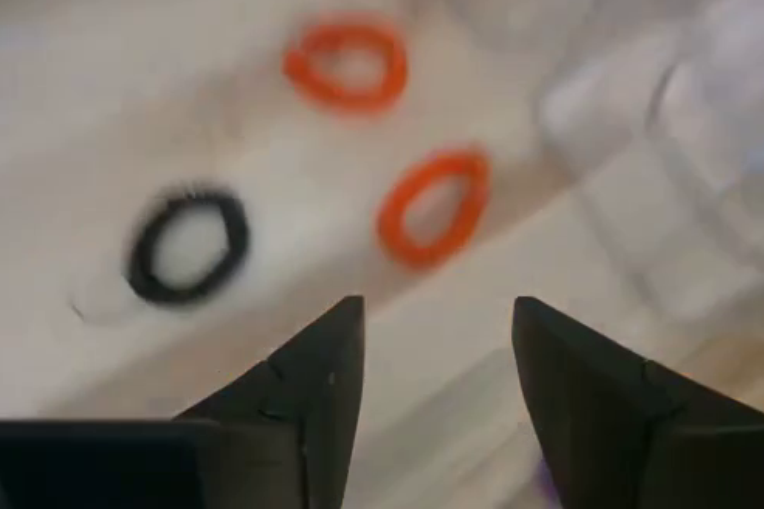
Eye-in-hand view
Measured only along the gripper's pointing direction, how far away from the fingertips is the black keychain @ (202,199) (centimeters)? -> 10.5 centimeters
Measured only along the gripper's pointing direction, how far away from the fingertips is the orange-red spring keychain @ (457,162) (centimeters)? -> 13.3 centimeters
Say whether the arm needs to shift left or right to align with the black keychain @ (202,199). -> left
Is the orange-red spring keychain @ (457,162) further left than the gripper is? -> no
